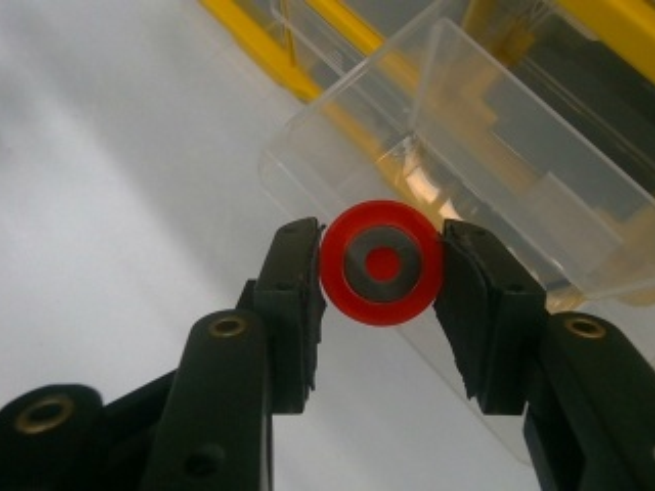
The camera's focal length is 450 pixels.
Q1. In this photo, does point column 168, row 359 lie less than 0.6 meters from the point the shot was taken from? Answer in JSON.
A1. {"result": true}

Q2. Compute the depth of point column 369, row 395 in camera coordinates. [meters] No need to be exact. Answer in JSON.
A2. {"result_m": 0.30}

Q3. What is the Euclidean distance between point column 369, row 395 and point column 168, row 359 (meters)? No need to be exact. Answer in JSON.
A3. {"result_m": 0.14}

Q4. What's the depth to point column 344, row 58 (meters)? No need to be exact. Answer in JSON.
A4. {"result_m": 0.24}

